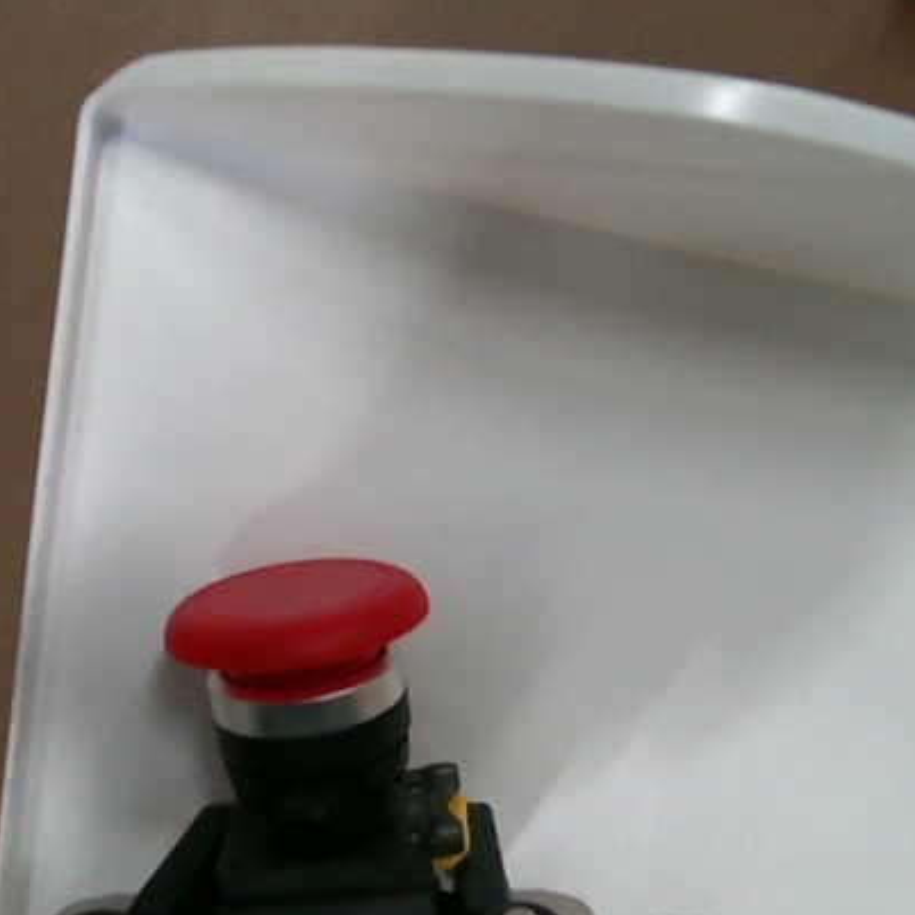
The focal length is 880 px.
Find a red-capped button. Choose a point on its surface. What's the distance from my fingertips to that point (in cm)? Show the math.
Where the fingertips would meet: pixel (340, 847), depth ≈ 16.4 cm
Red-capped button: pixel (290, 624), depth ≈ 12.8 cm
Forward = object depth - fingertip depth = 12.8 - 16.4 = -3.6 cm
Right of the fingertips ≈ -0.5 cm
Down from the fingertips ≈ -4.6 cm
Straight-line distance = √(forward² + right² + down²) = √((-3.6)² + (-0.5)² + (-4.6)²) = 5.9 cm
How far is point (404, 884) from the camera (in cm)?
12.9
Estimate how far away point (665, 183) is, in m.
0.118
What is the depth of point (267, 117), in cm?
12.0
